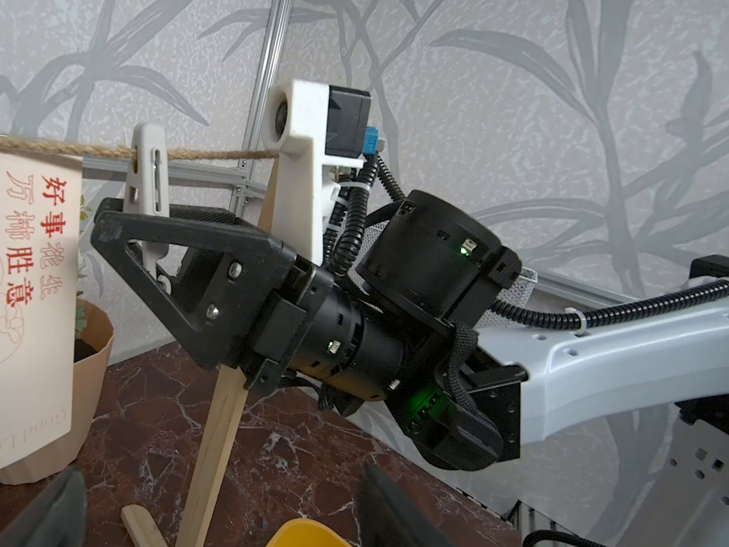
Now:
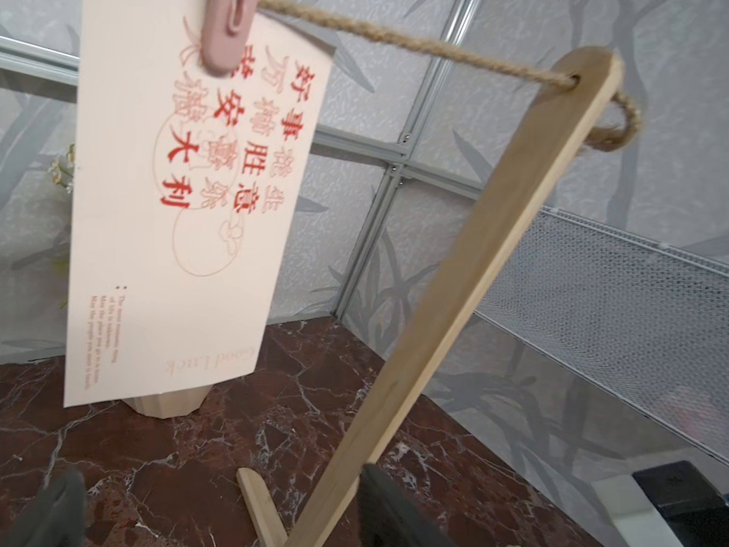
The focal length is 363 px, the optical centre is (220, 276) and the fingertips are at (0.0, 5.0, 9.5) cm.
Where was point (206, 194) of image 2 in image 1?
out of view
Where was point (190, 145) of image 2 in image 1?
out of view
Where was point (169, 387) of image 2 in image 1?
out of view
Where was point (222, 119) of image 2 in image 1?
out of view
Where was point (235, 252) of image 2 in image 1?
[19, 339]
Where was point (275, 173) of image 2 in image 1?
[46, 265]
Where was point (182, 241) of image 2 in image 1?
out of view
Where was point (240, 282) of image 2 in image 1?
[31, 362]
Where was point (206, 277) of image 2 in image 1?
out of view
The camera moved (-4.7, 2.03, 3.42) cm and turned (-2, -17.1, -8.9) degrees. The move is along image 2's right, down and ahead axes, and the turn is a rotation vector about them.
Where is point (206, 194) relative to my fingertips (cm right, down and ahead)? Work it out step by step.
Same point in image 1: out of view, so can't triangulate
Depth by eye ≈ 13.5 cm
Right of the camera ≈ -0.5 cm
Down from the camera ≈ -2.9 cm
From the fingertips = (right, down, depth) − fingertips = (-0.5, -2.9, 13.5) − (0.0, 5.0, 9.5) = (-0.5, -7.9, 4.0) cm
Between the fingers? no
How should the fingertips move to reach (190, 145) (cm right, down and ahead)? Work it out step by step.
Same point in image 1: out of view, so can't triangulate
Depth by eye ≈ 12.5 cm
Right of the camera ≈ -1.0 cm
Down from the camera ≈ -4.2 cm
From the fingertips = (right, down, depth) − fingertips = (-1.0, -4.2, 12.5) − (0.0, 5.0, 9.5) = (-1.0, -9.2, 3.0) cm
Between the fingers? no
